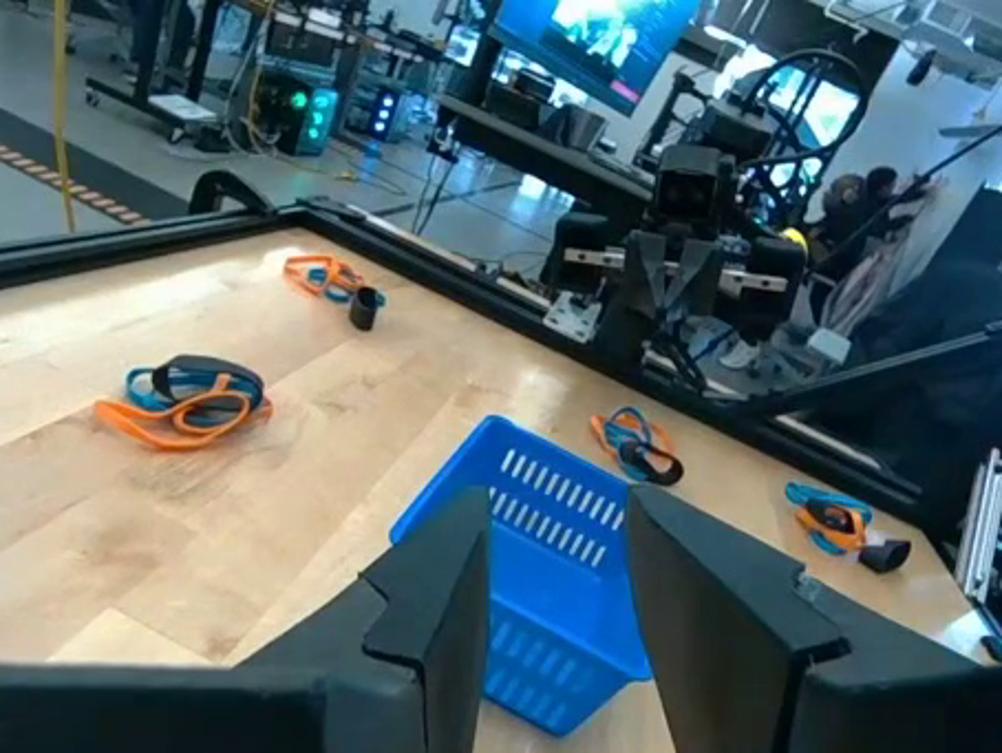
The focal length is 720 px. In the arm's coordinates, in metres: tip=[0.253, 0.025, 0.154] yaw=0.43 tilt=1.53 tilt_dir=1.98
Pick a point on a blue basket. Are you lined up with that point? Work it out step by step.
Blue basket: at (566, 641)
Where the gripper would land if lowered straight down: below the image
Offset right in the image ≈ 0.065 m
Offset up in the image ≈ 0.119 m
Image right, in the arm's axes = (cos(yaw), sin(yaw)) = (cos(0.43), sin(0.43)) = (0.909, 0.417)
Image up, in the arm's axes = (-sin(yaw), cos(yaw)) = (-0.417, 0.909)
Move = offset right * image right + offset up * image up = 0.065 * (0.909, 0.417) + 0.119 * (-0.417, 0.909) = (0.009, 0.135) m
Target = tip + move = (0.253, 0.025) + (0.009, 0.135) = (0.262, 0.160) m
Length of the move = sqrt(0.009^2 + 0.135^2) = 0.135 m
Lined up (within 0.02 m)? 0.135 >= 0.02, so no
